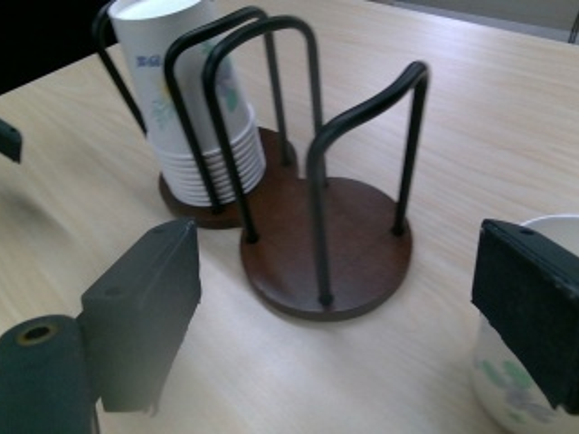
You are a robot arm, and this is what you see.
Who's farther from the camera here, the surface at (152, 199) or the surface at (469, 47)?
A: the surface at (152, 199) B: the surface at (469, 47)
B
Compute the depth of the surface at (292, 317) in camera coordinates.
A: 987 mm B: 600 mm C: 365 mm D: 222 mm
D
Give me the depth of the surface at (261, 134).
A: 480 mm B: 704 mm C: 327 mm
C
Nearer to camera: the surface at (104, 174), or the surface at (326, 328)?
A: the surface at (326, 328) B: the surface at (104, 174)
A
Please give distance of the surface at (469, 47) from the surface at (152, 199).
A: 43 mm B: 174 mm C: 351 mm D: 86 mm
C
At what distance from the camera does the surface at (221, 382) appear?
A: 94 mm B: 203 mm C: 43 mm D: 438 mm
B
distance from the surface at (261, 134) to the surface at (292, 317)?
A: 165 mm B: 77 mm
A
